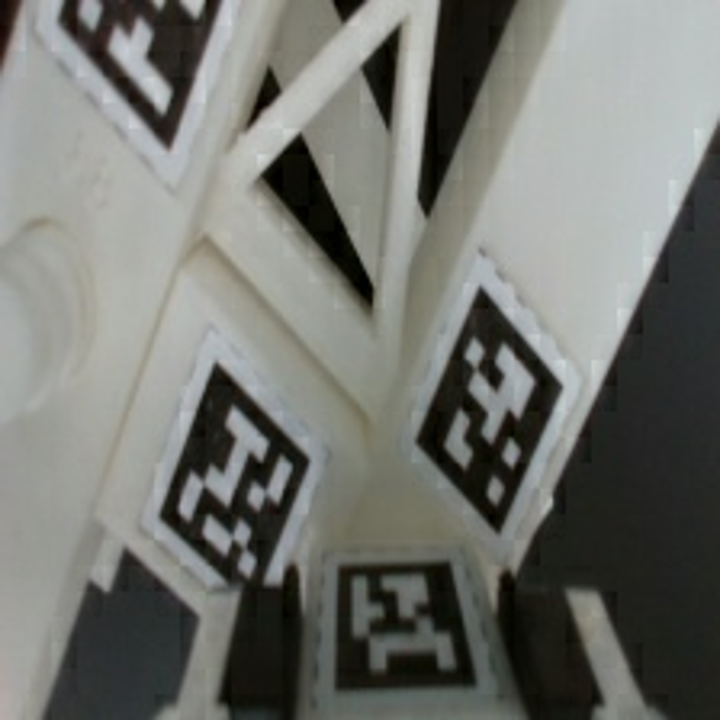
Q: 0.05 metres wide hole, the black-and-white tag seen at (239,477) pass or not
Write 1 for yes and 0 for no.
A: 1
